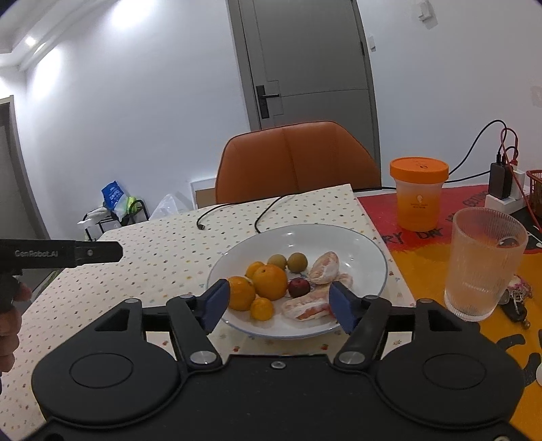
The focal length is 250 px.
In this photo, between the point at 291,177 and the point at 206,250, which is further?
the point at 291,177

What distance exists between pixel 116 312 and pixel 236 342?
18.6cm

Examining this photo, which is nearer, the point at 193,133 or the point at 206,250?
the point at 206,250

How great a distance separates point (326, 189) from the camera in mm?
567

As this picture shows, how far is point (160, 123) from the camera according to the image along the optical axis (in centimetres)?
157.4

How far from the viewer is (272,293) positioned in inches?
10.39

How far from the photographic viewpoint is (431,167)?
0.32 metres

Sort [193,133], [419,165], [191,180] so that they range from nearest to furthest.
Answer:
1. [419,165]
2. [193,133]
3. [191,180]

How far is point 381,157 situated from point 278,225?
4.692ft

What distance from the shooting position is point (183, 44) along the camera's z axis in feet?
4.36

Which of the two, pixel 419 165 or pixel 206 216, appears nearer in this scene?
pixel 419 165

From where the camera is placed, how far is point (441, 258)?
0.966ft

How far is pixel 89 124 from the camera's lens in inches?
60.69

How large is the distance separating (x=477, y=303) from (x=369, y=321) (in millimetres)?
199

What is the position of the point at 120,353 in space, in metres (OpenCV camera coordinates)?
(-0.041, 0.034, 0.050)

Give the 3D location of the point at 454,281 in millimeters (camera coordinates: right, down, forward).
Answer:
(172, 56, 200)

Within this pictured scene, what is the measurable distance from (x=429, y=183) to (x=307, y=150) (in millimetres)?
442

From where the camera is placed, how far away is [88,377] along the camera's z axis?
3.8cm

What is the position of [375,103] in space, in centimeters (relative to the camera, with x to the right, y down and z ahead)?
(65.2, -80.7, 147.9)

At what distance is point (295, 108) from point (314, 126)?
3.063 ft

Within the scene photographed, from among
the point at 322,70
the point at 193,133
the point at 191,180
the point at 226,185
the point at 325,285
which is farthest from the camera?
the point at 191,180

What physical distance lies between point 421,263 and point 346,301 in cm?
25.5

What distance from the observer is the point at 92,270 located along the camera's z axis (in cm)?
41.4
